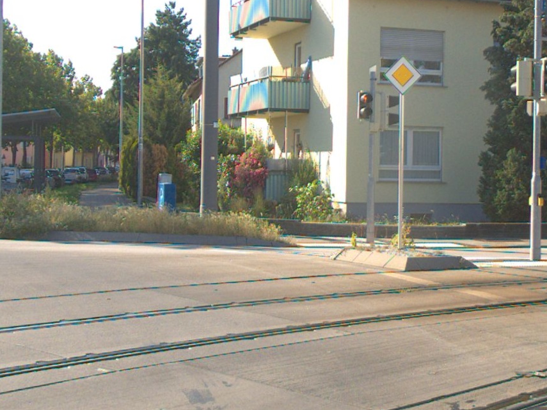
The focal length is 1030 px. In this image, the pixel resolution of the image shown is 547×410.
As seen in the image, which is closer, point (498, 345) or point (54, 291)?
point (498, 345)

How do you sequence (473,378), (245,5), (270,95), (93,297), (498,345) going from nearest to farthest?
(473,378) < (498,345) < (93,297) < (270,95) < (245,5)

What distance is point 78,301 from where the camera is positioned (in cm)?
1062

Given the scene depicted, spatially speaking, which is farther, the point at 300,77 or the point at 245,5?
the point at 245,5

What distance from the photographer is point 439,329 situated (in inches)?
378

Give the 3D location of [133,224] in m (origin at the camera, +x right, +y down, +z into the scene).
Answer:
(-2.84, 0.38, 21.02)

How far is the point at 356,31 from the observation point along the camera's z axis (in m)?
29.9

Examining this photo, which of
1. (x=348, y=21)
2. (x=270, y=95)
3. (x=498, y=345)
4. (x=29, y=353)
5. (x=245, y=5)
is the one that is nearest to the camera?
(x=29, y=353)

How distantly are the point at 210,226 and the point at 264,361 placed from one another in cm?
1316

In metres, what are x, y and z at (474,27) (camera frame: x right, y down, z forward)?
(6.09, -5.12, 31.04)

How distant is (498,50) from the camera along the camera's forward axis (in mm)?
27954

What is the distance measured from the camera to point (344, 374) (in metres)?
7.44

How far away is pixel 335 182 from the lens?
31.0 meters

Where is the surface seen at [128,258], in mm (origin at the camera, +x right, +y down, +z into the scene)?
(-2092, 737, 15041)

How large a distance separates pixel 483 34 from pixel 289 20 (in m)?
6.10

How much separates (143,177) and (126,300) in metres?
27.8

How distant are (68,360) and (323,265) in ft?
23.7

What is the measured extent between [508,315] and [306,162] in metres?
22.4

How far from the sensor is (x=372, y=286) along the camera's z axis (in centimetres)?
1267

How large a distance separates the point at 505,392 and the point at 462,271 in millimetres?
7617

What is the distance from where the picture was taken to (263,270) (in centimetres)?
1365

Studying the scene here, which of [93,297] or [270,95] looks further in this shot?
[270,95]

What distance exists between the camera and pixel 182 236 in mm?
20547
